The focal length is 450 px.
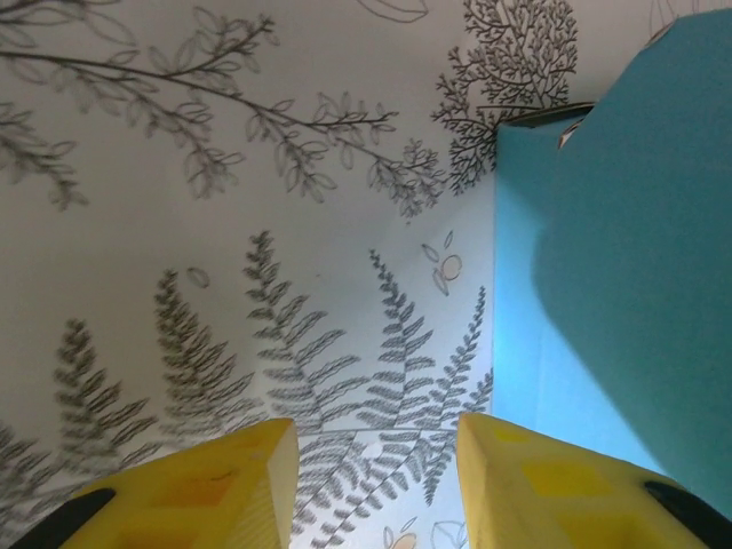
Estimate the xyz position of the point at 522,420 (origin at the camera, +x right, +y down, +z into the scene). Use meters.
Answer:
(0.047, 0.045, 0.138)

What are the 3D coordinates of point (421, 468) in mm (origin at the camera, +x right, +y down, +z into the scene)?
(17, 63, 145)

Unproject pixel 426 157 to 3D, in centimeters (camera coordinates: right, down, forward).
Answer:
(1.4, -2.9, 11.0)

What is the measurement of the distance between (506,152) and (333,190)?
0.050 metres

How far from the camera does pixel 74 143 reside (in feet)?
0.236

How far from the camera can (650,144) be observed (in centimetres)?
7.8

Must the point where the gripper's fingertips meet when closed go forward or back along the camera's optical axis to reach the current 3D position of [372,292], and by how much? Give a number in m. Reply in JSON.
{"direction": "forward", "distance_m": 0.020}

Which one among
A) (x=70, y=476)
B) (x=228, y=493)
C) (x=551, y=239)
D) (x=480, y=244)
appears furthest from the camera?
(x=480, y=244)

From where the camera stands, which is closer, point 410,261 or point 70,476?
point 70,476

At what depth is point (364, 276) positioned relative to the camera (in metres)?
0.111

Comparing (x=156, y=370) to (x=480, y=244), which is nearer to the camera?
(x=156, y=370)

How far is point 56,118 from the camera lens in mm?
70

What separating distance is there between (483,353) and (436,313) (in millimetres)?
29

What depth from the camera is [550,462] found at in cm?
7.1

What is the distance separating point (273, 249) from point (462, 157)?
0.056 m

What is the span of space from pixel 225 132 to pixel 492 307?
3.72 inches

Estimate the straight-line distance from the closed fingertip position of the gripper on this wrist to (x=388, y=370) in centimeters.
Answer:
3.2

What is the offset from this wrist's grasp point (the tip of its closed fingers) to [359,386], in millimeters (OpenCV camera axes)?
(-5, -4, 27)

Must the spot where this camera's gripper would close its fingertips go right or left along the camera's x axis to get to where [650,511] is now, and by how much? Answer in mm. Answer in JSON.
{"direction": "right", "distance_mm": 34}

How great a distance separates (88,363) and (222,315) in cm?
2.6

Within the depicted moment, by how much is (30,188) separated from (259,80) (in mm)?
43

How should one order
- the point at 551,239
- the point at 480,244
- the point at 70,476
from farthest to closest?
the point at 480,244 → the point at 551,239 → the point at 70,476

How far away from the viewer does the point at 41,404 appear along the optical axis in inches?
3.16

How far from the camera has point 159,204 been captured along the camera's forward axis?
8.1cm

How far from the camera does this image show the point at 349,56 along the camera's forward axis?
0.092 m

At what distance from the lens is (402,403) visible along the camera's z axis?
0.431 ft

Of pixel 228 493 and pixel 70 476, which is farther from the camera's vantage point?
pixel 70 476
